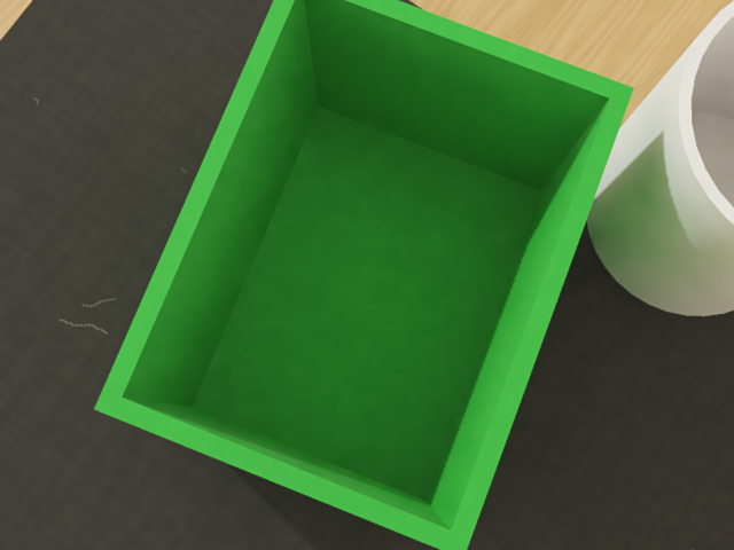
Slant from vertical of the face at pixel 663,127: 0 deg
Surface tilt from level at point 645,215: 90 deg
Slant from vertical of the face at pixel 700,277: 0 deg
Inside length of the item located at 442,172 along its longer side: 11.0 cm
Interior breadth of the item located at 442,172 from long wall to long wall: 8.1 cm
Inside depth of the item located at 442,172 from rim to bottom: 8.9 cm
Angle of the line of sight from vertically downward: 10 deg
